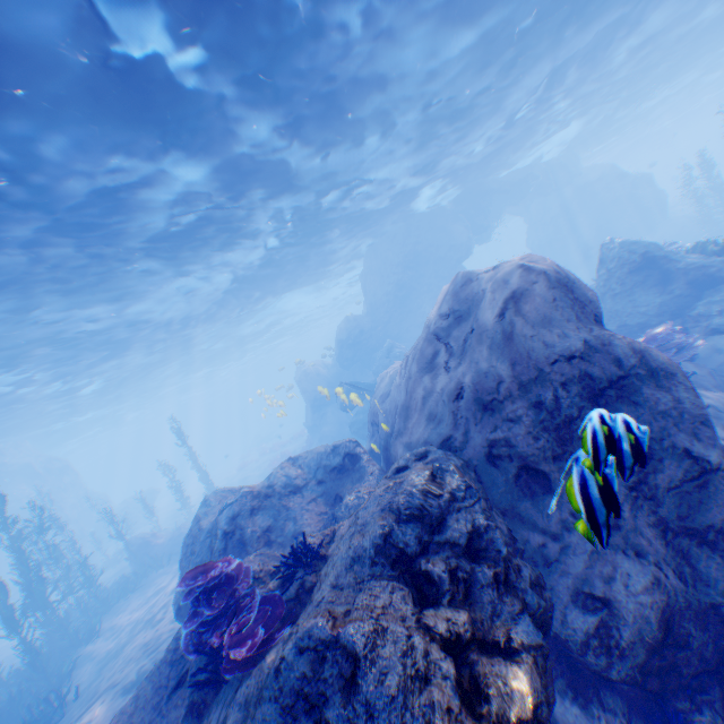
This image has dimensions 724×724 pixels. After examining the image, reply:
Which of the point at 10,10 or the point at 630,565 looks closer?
the point at 630,565

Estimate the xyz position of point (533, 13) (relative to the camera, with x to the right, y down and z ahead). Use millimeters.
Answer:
(5800, -11810, 12250)

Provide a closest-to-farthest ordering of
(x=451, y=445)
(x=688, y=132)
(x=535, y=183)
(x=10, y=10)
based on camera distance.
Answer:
(x=451, y=445)
(x=10, y=10)
(x=535, y=183)
(x=688, y=132)

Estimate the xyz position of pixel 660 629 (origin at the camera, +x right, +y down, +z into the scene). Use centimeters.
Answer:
(292, 262, 355)

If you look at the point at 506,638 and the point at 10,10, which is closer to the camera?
the point at 506,638

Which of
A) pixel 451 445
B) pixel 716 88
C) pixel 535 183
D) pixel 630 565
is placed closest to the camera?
pixel 630 565

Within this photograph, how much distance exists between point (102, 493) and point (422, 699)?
46545mm

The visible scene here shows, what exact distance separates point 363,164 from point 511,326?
47.4 ft

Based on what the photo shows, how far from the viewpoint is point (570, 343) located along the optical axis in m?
4.47

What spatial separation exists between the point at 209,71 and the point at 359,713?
11.5 m

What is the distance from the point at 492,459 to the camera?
4.66 m

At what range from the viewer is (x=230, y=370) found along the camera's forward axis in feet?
196

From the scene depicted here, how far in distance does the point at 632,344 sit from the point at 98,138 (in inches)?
464

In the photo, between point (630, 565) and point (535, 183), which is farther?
point (535, 183)

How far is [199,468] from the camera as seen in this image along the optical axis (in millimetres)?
26688

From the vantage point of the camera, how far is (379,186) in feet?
63.8

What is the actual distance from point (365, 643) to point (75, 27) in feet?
33.5

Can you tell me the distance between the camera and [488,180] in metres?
28.3

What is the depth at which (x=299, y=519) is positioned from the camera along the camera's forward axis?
740 centimetres

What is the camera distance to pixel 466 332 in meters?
5.98

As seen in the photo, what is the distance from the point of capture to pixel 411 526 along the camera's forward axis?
11.2ft

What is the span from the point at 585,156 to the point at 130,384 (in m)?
51.8

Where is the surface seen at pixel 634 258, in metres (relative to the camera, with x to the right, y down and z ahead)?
(9.48, -3.61, 12.61)
